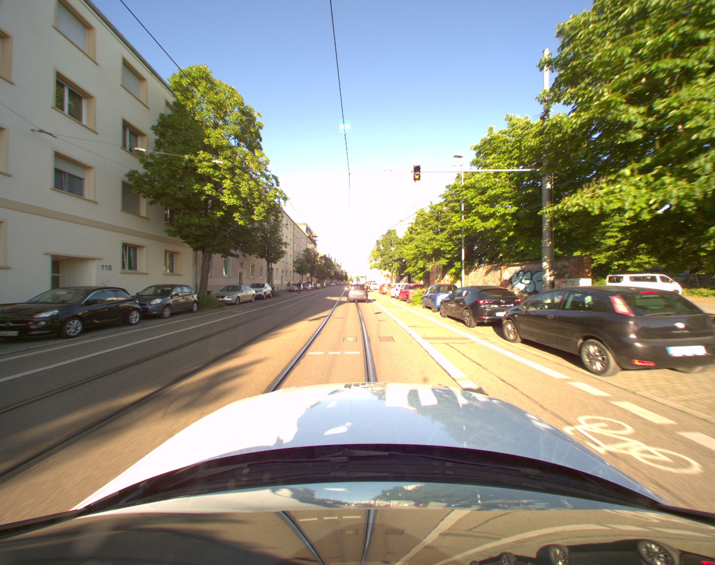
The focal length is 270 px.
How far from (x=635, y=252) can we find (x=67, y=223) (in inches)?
870

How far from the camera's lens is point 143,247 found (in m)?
15.3

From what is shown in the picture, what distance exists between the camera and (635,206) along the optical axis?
216 inches

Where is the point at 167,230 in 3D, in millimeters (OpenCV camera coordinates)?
(-10939, -2767, 14975)

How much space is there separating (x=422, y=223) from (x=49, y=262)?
27.6 metres

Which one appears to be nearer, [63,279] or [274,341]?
[274,341]

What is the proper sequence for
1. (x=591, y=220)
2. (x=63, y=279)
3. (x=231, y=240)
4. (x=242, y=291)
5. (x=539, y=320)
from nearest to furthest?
(x=539, y=320), (x=591, y=220), (x=63, y=279), (x=231, y=240), (x=242, y=291)

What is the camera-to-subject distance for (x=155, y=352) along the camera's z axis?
19.5 ft

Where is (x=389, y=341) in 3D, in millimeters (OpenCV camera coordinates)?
(693, 1534, 6828)

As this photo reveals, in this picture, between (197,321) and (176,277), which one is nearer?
(197,321)

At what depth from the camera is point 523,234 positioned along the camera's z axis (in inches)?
560

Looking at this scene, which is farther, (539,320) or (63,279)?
(63,279)

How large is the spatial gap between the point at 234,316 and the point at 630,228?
15297mm

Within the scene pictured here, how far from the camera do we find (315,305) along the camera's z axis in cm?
1792

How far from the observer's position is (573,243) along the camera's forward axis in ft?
40.1

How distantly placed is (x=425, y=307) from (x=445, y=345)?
1012 cm

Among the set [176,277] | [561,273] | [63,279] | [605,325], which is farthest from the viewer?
[176,277]

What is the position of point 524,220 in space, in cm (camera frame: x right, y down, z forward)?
(793, -293, 1308)

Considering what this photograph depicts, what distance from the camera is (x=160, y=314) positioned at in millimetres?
11732

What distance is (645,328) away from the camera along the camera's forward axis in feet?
13.5

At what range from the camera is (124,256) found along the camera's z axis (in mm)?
14444

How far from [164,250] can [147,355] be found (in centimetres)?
1436

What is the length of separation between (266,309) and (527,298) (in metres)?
12.9
